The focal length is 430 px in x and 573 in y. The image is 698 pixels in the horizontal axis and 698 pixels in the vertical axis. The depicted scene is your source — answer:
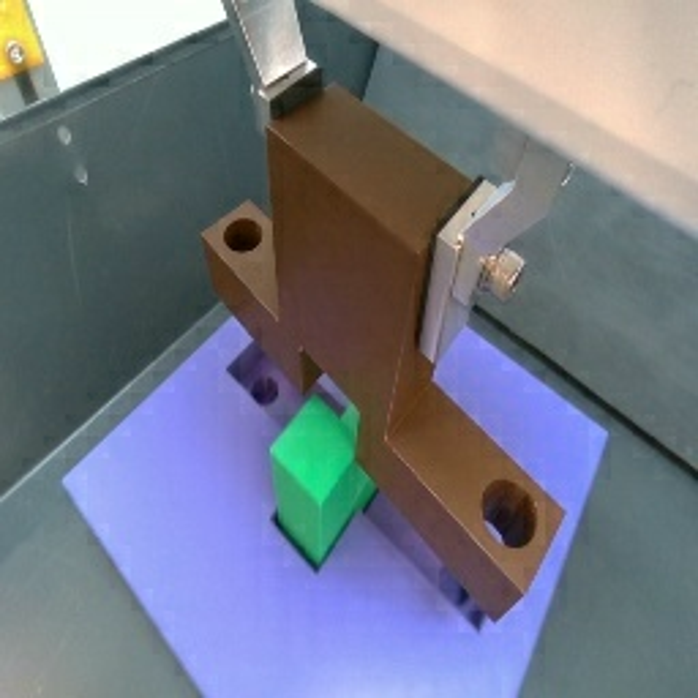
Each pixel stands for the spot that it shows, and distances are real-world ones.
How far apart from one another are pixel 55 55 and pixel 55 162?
69 millimetres

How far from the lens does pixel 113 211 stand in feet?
0.94

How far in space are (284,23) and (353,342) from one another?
0.08m

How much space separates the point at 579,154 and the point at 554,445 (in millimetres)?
222

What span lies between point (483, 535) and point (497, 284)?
7.1 cm

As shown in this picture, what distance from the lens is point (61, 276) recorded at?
10.73 inches

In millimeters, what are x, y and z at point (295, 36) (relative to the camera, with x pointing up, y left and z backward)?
(74, 14, -134)

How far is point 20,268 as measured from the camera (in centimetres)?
25.4

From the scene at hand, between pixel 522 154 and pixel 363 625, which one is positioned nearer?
pixel 522 154

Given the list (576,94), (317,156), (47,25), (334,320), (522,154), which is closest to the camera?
(576,94)

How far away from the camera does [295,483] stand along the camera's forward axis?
0.600 ft

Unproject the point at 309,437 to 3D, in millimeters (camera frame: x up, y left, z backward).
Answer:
(-30, 14, -190)

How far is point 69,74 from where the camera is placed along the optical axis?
289mm

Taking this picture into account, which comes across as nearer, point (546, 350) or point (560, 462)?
point (560, 462)

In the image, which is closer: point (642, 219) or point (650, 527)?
point (650, 527)

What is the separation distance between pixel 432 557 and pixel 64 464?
249mm

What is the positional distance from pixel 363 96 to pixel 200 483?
0.34 metres

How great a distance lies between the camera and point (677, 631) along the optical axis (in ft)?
0.86

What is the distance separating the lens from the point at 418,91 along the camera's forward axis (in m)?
0.40

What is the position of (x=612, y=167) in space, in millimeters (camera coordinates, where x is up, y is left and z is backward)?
(21, -42, -65)

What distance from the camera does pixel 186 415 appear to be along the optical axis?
9.93 inches

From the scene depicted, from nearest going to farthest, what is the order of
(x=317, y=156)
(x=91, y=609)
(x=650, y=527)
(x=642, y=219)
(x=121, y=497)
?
(x=317, y=156) → (x=121, y=497) → (x=91, y=609) → (x=650, y=527) → (x=642, y=219)

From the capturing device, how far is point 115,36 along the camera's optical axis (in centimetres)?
30.6
